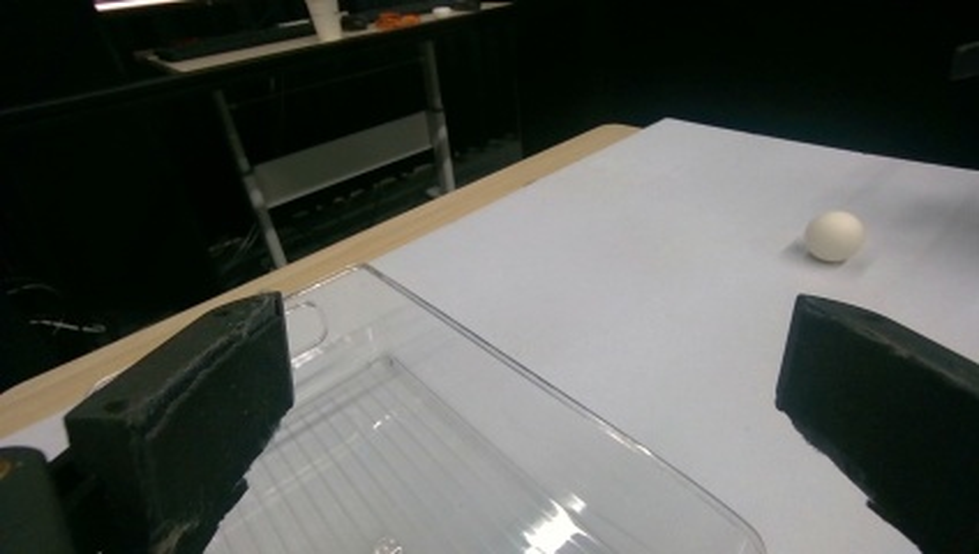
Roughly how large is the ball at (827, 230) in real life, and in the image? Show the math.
True size ≈ 3.9 cm
Endpoints: (814, 217), (852, 255)
Apparent size = √((852 - 814)² + (255 - 217)²) = 54 px
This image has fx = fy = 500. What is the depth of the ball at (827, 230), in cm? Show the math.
Depth = focal length × true size / apparent size = 500 × 3.9 / 54 = 36.1 cm
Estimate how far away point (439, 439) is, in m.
0.290
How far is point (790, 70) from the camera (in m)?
0.726
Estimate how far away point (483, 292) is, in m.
0.415
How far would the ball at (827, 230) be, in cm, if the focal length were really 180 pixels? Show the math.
Depth = focal length × true size / apparent size = 180 × 3.9 / 54 = 13.0 cm
